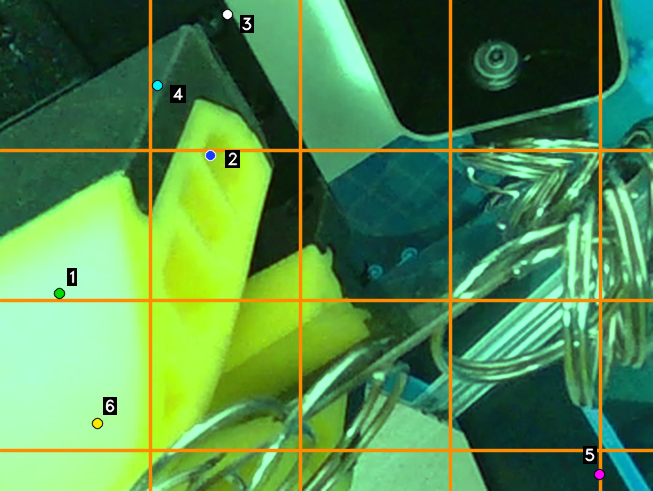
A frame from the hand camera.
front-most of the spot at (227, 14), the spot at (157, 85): spot at (157, 85)
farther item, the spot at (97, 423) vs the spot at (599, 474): spot at (599, 474)
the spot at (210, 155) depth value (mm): 105
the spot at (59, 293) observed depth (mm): 80
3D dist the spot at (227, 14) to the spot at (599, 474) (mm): 749
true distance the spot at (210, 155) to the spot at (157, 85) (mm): 12
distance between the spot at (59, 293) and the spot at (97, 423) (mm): 15
